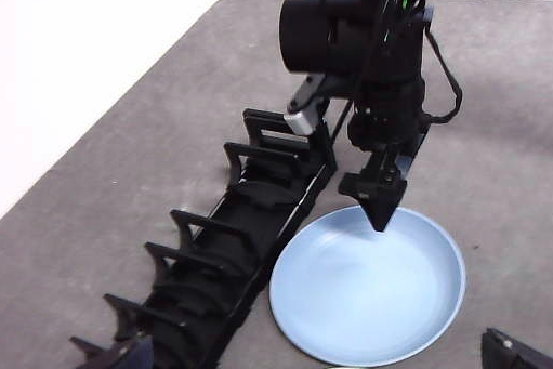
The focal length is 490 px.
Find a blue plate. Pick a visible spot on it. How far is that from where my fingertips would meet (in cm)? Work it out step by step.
Where the fingertips would meet: at (317, 347), depth ≈ 13.3 cm
Blue plate: at (364, 297), depth ≈ 52.0 cm
Ahead = object depth − fingertip depth = 52.0 − 13.3 = 38.7 cm
Right of the fingertips ≈ 4.9 cm
Down from the fingertips ≈ 2.5 cm
Total distance = √(ahead² + right² + down²) = √(38.7² + 4.9² + 2.5²) = 39.1 cm
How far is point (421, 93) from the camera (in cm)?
43.7
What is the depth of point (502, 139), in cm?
61.5
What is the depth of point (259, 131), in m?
0.644
